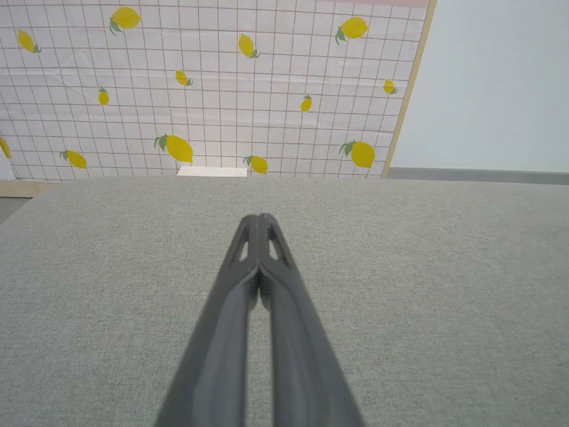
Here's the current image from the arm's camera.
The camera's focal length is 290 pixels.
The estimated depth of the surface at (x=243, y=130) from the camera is 86.5 centimeters.
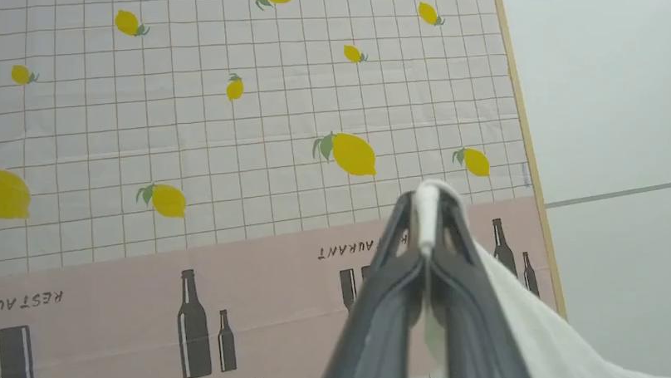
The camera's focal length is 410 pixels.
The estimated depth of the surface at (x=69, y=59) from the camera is 85.3 centimeters.
